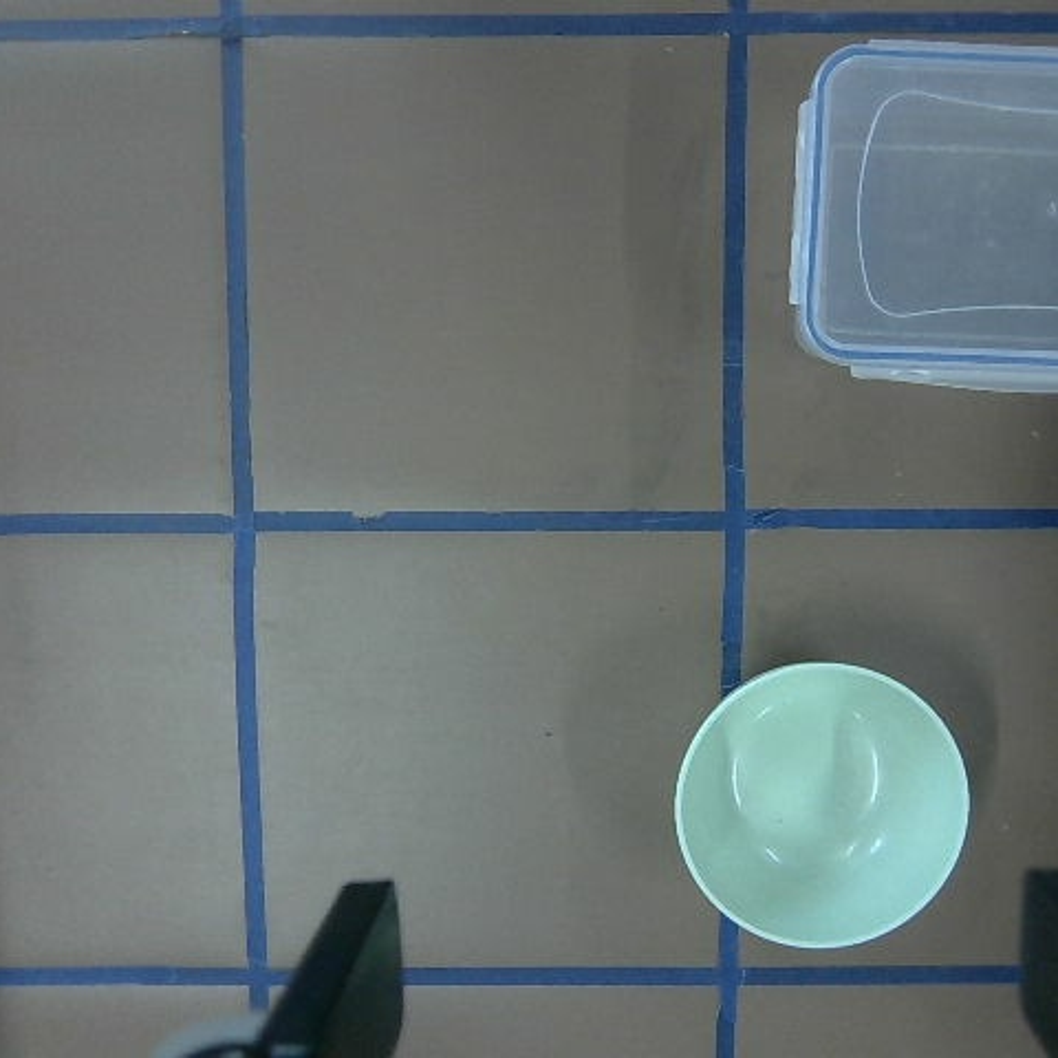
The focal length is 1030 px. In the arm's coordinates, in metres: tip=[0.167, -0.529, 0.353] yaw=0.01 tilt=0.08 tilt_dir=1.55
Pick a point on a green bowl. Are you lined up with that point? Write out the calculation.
Green bowl: pixel (823, 803)
Going straight down, the gripper lands at: (654, 622)
Offset right in the picture ~ 0.084 m
Offset up in the picture ~ -0.095 m
Picture right, in the arm's axes = (cos(yaw), sin(yaw)) = (cos(0.01), sin(0.01)) = (1.000, 0.010)
Picture up, in the arm's axes = (-sin(yaw), cos(yaw)) = (-0.010, 1.000)
Move = offset right * picture right + offset up * picture up = 0.084 * (1.000, 0.010) + (-0.095) * (-0.010, 1.000) = (0.085, -0.094) m
New position = tip + move = (0.167, -0.529) + (0.085, -0.094) = (0.252, -0.623) m
Length of the move = sqrt(0.085**2 + (-0.094)**2) = 0.127 m
Lined up (within 0.02 m)? 0.127 >= 0.02, so no
